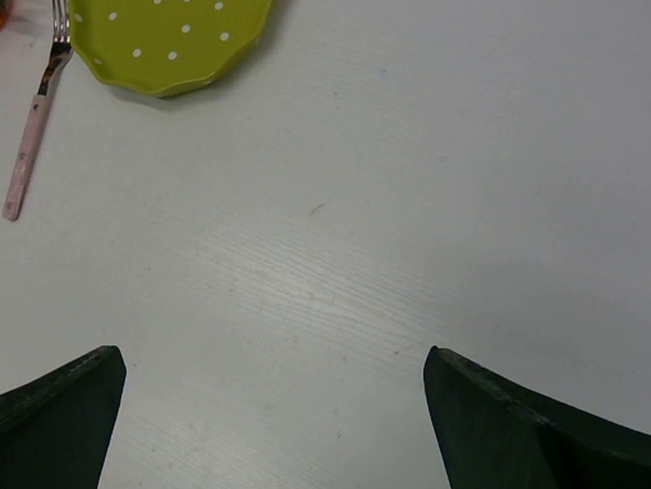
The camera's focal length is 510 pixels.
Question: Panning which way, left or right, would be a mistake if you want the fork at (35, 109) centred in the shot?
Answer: right

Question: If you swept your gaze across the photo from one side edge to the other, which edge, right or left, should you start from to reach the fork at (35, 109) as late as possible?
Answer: right

